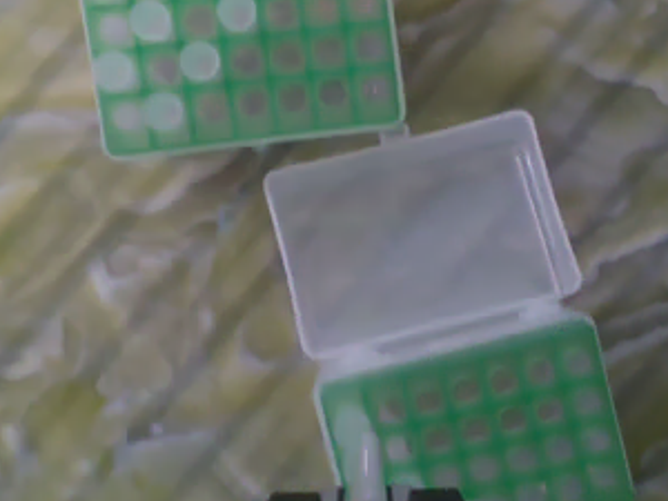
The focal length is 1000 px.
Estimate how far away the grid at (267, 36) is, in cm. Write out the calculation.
Actual size ≈ 12.2 cm
Edge pixels: (89, 55), (393, 23)
Size in pixels = √((393 - 89)² + (55 - 23)²) = 306 px
Distance from the camera = focal length × actual size / size in pixels = 1000 × 12.2 / 306 = 39.9 cm
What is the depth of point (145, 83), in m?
0.40
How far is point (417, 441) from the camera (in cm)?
43.2
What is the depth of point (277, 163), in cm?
54.7
